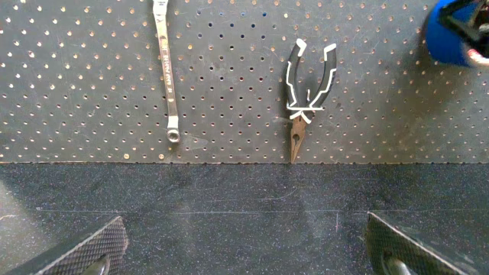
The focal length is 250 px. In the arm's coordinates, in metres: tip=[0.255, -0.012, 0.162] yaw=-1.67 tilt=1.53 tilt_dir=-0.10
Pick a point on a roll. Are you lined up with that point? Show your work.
Roll: pixel (448, 34)
Spot straight below the gripper: below the picture
Offset right in the picture ~ 0.223 m
Offset up in the picture ~ 0.256 m
Picture right, in the arm's axes = (cos(yaw), sin(yaw)) = (cos(-1.67), sin(-1.67)) = (-0.099, -0.995)
Picture up, in the arm's axes = (-sin(yaw), cos(yaw)) = (0.995, -0.099)
Move = offset right * picture right + offset up * picture up = 0.223 * (-0.099, -0.995) + 0.256 * (0.995, -0.099) = (0.233, -0.247) m
Goal = tip + move = (0.255, -0.012) + (0.233, -0.247) = (0.488, -0.259) m
Length of the move = sqrt(0.233**2 + (-0.247)**2) = 0.340 m
Lined up (within 0.02 m)? 0.340 >= 0.02, so no
